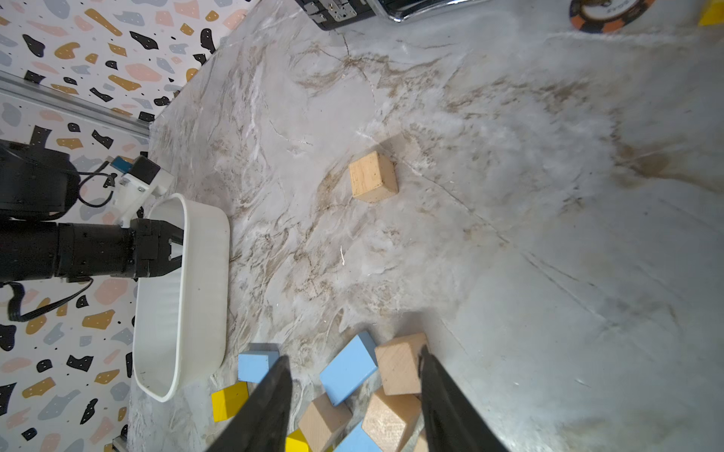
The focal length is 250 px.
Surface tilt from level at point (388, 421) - 1°
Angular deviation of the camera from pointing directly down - 35°
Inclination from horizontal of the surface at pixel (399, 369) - 1°
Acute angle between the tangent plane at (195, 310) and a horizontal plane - 77°
